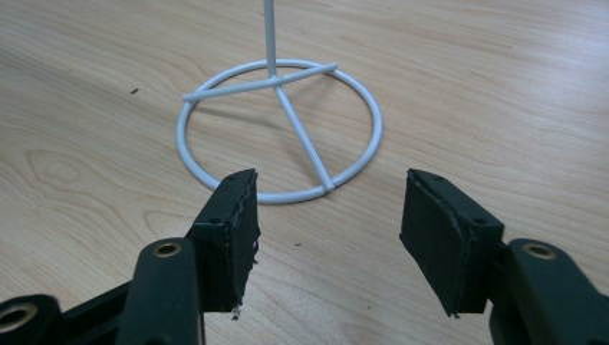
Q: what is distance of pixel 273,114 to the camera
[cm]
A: 21.7cm
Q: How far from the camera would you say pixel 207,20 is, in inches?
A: 11.9in
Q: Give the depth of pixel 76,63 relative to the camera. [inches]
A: 10.1in
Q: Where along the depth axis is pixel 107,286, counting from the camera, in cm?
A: 14.3cm
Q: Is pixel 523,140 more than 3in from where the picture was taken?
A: yep
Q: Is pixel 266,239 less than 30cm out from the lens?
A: yep
